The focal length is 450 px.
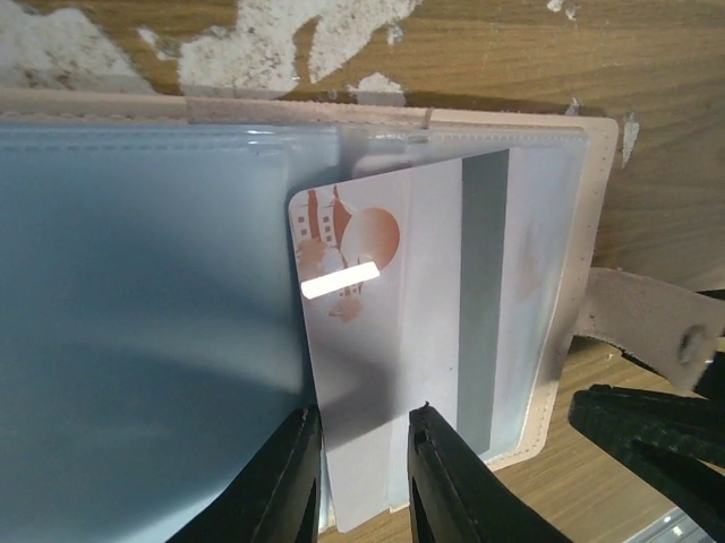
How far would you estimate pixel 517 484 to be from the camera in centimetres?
15.9

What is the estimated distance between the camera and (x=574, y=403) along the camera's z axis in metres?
0.117

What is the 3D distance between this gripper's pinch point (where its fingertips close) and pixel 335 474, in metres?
0.015

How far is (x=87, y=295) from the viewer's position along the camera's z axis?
0.069 meters

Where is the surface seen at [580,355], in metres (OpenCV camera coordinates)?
(0.072, 0.026, 0.146)

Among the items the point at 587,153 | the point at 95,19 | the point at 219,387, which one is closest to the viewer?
the point at 95,19

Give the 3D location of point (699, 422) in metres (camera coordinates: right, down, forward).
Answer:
(0.076, 0.033, 0.098)

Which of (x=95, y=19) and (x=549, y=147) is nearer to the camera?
(x=95, y=19)

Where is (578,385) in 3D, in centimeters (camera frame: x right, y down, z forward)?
(7.5, 3.7, 15.2)

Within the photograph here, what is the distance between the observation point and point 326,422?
0.095m

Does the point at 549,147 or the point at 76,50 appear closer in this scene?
the point at 76,50

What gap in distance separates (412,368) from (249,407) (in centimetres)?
3.7

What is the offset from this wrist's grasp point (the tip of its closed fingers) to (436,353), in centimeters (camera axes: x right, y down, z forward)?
(1.7, -1.6, 0.8)

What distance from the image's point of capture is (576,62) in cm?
10.0

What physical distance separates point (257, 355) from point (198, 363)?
1.1 centimetres

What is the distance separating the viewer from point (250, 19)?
0.069m

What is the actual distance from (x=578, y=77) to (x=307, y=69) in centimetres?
6.6

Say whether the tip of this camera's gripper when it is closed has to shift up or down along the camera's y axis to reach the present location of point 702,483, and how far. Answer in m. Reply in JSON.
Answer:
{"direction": "down", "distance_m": 0.018}

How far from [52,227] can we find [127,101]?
0.022m

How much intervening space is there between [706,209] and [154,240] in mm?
168

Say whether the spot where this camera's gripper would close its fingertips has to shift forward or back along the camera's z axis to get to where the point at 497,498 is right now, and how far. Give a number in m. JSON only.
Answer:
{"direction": "back", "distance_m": 0.037}

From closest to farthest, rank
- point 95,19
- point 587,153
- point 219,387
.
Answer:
point 95,19 → point 219,387 → point 587,153

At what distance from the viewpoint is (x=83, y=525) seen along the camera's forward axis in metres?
0.084

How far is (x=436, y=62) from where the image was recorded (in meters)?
0.086

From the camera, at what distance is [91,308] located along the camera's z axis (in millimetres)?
70

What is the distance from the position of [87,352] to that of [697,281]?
19.1 centimetres
